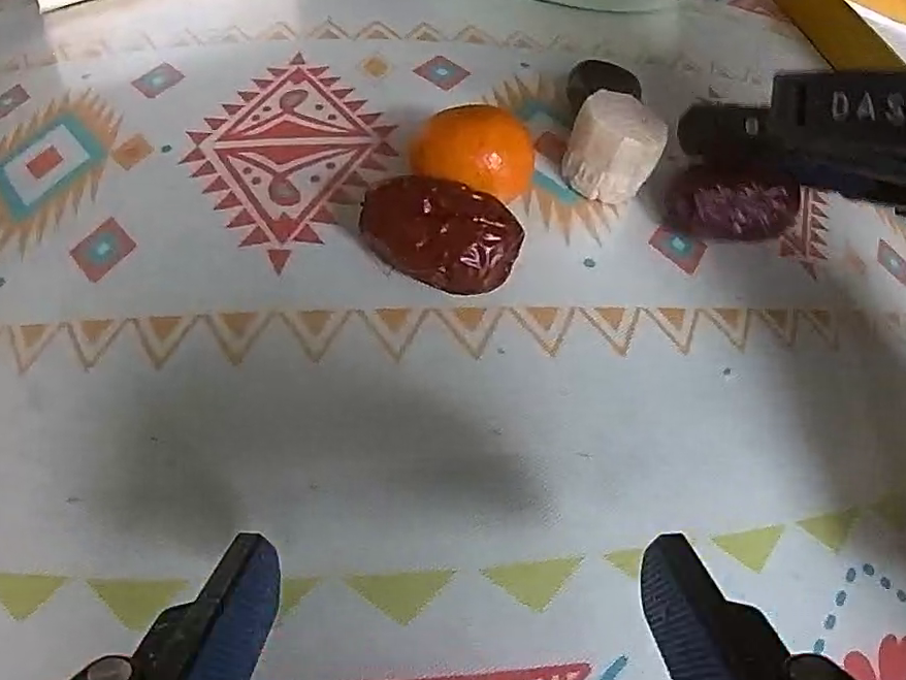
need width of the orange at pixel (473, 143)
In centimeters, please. 3.4 cm
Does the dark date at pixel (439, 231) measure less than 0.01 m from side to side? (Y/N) N
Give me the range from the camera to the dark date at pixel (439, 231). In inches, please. 6.3 in
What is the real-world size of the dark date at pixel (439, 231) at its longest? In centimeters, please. 4.3 cm
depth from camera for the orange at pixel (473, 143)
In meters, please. 0.168 m
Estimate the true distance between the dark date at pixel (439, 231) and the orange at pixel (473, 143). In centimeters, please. 3.0 cm
